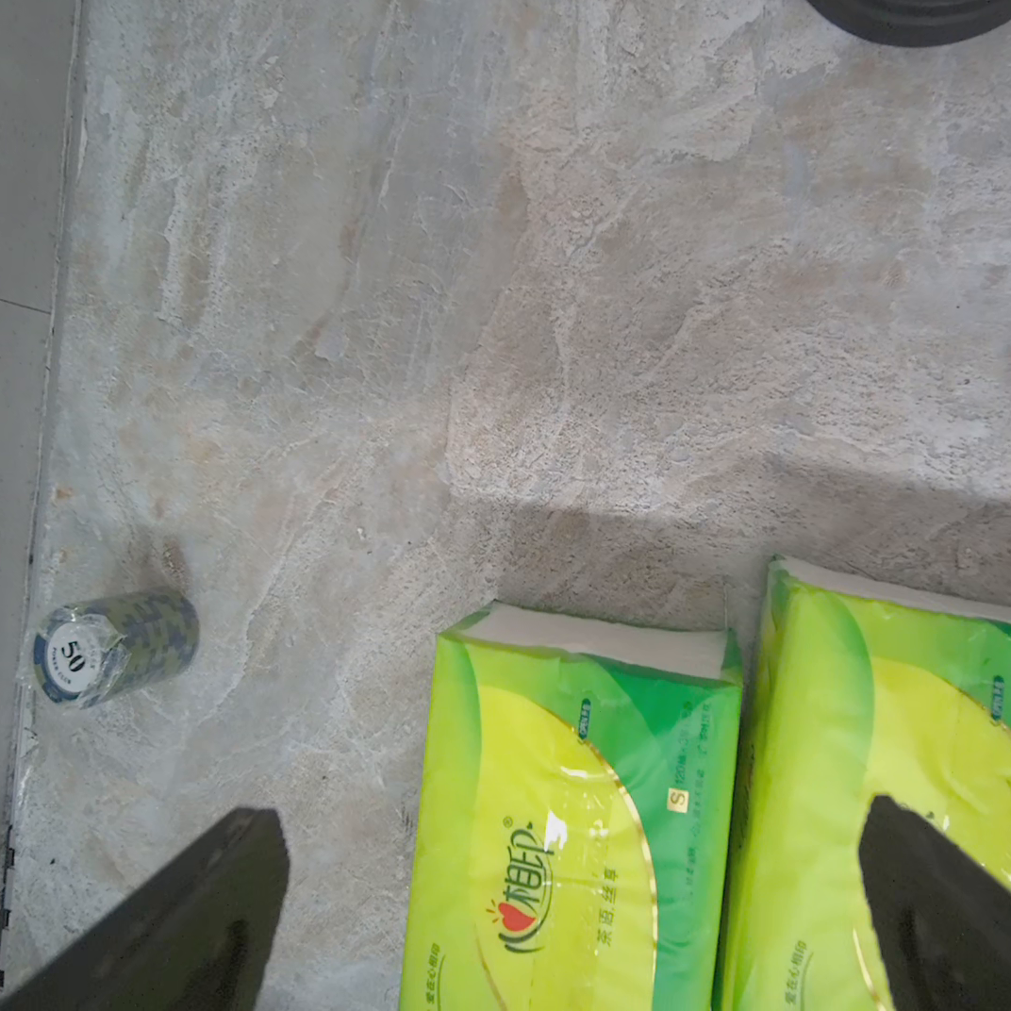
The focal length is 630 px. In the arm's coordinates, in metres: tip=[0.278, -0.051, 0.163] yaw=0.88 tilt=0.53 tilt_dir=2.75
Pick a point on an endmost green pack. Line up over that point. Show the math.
Endmost green pack: at (585, 718)
Where the gripper would land: (628, 673)
Error right in the image ≈ -0.012 m
Error up in the image ≈ -0.012 m
Image right, in the arm's axes = (cos(yaw), sin(yaw)) = (cos(0.88), sin(0.88)) = (0.637, 0.771)
Image up, in the arm's axes = (-sin(yaw), cos(yaw)) = (-0.771, 0.637)
Move = error right · image right + error up · image up = -0.012 · (0.637, 0.771) + (-0.012) · (-0.771, 0.637) = (0.002, -0.017) m
Target = tip + move = (0.278, -0.051) + (0.002, -0.017) = (0.280, -0.068) m
Length of the move = √(0.002² + (-0.017)²) = 0.017 m
Already lined up (within 0.02 m)? 0.017 < 0.02, so yes
